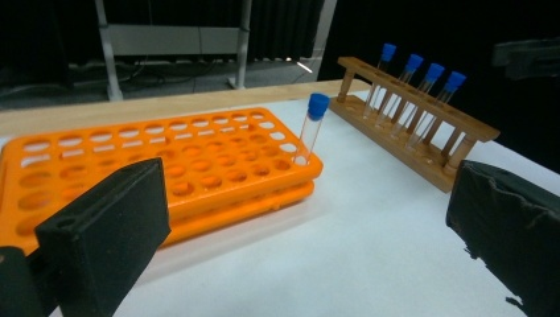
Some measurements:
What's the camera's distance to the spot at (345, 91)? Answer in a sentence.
In this image, the depth of the spot at (345, 91) is roughly 47.6 cm.

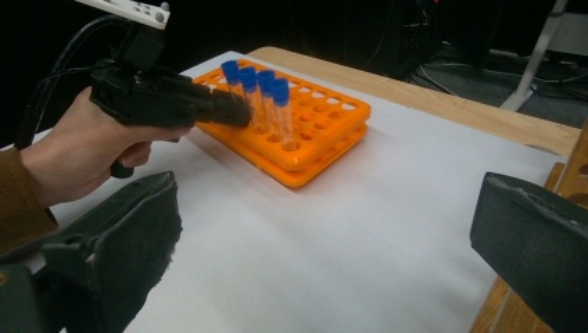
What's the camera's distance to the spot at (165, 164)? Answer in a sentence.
In this image, the depth of the spot at (165, 164) is roughly 36.5 cm.

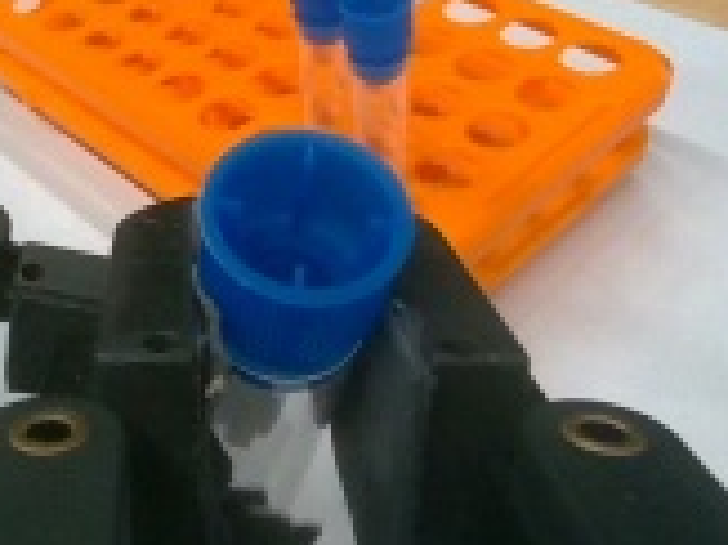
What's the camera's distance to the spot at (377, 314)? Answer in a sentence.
In this image, the depth of the spot at (377, 314) is roughly 8.6 cm.

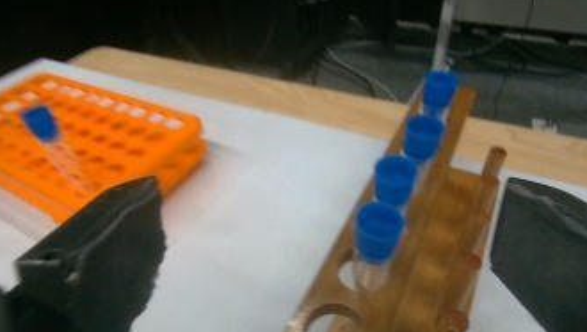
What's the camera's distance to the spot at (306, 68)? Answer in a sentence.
In this image, the depth of the spot at (306, 68) is roughly 181.8 cm.

